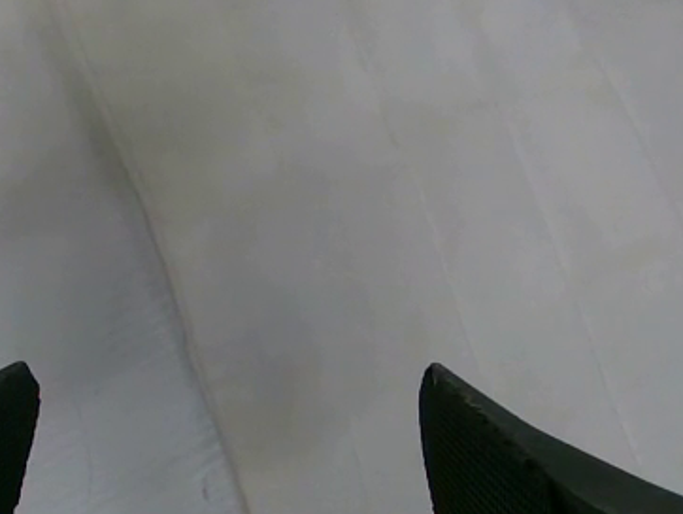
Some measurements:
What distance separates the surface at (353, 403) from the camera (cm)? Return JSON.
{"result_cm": 27.0}
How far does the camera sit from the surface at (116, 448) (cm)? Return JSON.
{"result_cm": 24.0}
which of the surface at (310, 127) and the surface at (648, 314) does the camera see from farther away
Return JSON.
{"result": "surface at (648, 314)"}
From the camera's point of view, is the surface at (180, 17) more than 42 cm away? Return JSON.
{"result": false}
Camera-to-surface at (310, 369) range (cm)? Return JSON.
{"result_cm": 26.2}
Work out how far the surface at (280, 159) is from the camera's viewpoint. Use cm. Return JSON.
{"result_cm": 24.9}
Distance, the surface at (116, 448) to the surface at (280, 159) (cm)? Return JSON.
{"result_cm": 11.2}
